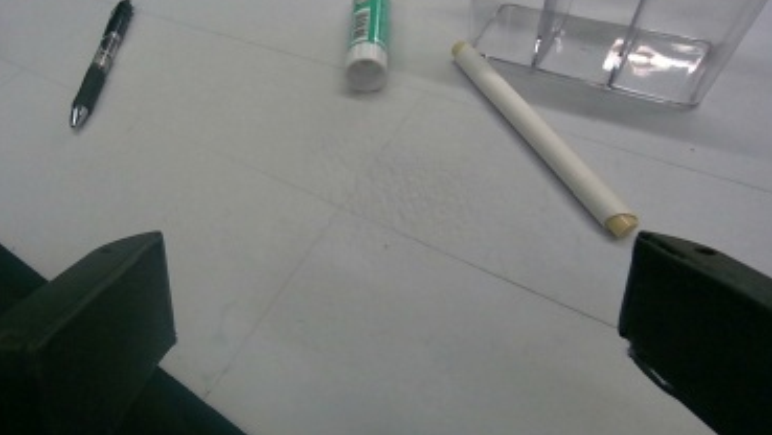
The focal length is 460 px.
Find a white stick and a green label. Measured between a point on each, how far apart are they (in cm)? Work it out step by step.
White stick: at (593, 193), depth ≈ 20.5 cm
Green label: at (371, 21), depth ≈ 27.5 cm
Offset in the image plane ≈ 14.5 cm
Depth offset = 27.5 − 20.5 = 7.0 cm
Straight-line distance = √(offset in the image plane² + depth offset²) = √(14.5² + 7.0²) = 16.1 cm
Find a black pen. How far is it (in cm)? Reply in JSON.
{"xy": [120, 15], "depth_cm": 36.1}
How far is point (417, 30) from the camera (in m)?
0.303
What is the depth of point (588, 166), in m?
0.225
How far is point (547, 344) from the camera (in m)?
0.182
